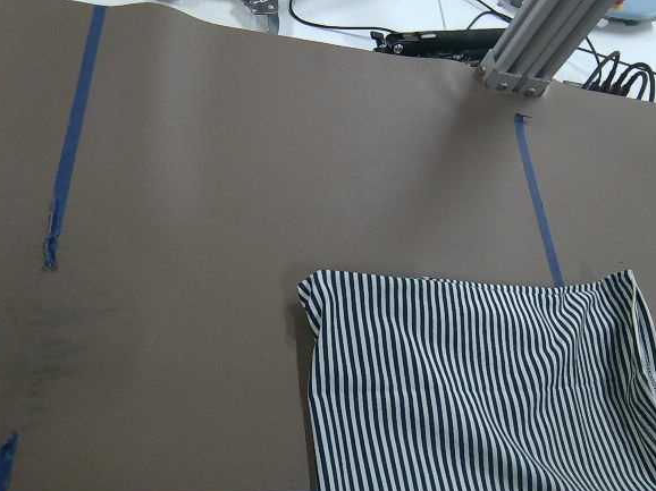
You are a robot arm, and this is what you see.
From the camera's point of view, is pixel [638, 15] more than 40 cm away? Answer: yes
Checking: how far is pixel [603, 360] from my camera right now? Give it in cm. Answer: 42 cm
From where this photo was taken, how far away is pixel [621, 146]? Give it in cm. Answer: 56 cm
